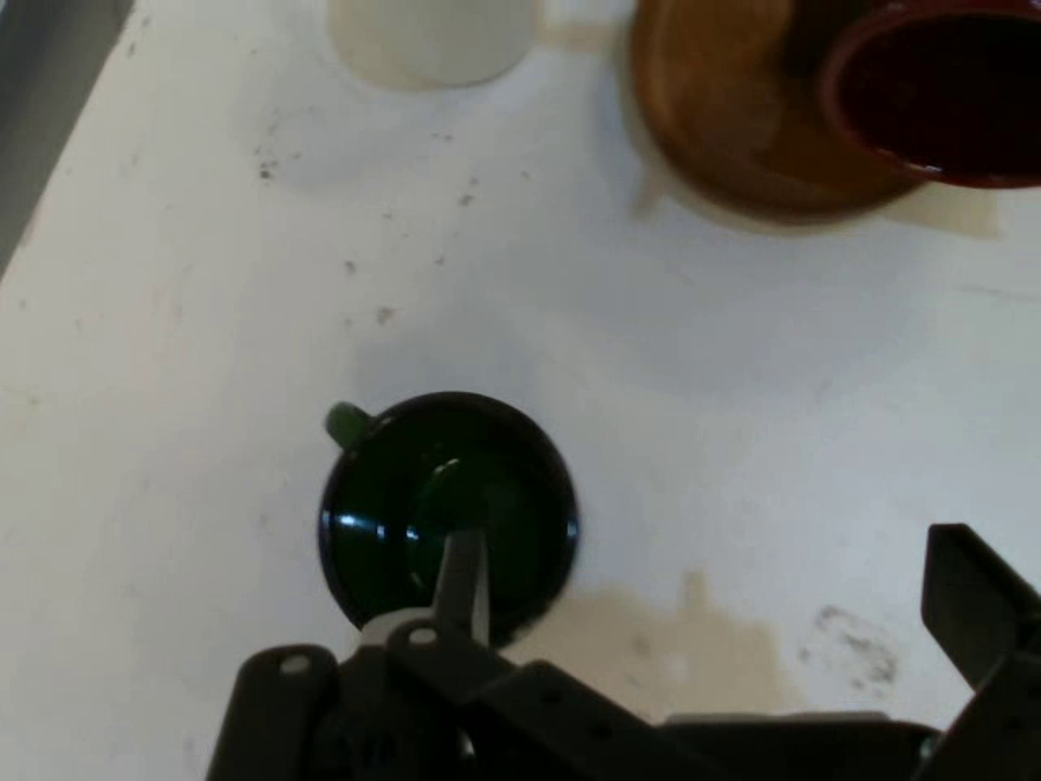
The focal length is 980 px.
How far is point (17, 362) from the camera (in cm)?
45.8
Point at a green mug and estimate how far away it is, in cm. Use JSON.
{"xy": [446, 511], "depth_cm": 40.6}
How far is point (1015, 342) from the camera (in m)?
0.385
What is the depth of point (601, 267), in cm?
41.9
